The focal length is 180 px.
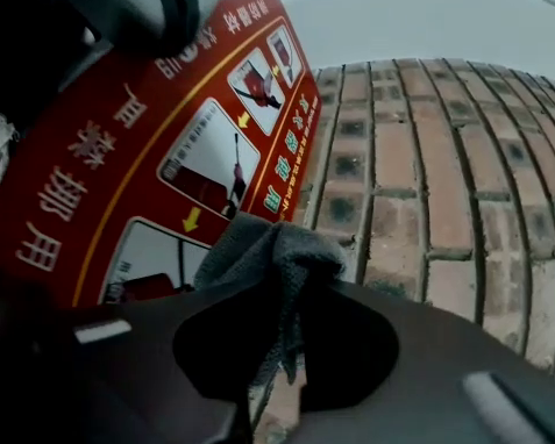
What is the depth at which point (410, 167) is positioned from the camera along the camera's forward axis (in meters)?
0.167

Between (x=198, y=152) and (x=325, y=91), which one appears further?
(x=325, y=91)

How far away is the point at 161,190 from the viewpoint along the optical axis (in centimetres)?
7.8

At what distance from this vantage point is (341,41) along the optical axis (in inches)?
9.80

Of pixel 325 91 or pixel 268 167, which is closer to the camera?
pixel 268 167

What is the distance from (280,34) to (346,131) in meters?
0.160

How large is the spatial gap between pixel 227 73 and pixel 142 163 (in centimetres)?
8.4

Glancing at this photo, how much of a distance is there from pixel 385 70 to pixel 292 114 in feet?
0.935

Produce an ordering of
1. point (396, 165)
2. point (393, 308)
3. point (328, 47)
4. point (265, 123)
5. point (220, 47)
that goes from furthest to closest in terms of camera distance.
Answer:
point (328, 47) > point (396, 165) > point (265, 123) > point (220, 47) > point (393, 308)

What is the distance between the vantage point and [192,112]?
8.2cm

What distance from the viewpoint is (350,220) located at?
0.181 metres

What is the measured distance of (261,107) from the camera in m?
0.129

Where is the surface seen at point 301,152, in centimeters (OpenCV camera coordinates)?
(2.8, -8.1, 19.5)

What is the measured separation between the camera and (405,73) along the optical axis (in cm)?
21.2

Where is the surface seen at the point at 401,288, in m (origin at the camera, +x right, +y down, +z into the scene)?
(0.110, 0.065, 0.137)

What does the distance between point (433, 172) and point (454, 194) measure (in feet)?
0.115

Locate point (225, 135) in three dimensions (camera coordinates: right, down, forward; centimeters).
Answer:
(-3.6, -5.6, 10.5)

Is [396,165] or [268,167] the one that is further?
[396,165]

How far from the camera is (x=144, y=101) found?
0.060 m

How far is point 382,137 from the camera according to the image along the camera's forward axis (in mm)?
196

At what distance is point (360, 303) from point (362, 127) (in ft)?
0.804

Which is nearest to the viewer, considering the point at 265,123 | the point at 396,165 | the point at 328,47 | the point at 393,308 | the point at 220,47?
the point at 393,308

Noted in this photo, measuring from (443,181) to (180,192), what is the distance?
0.243 m
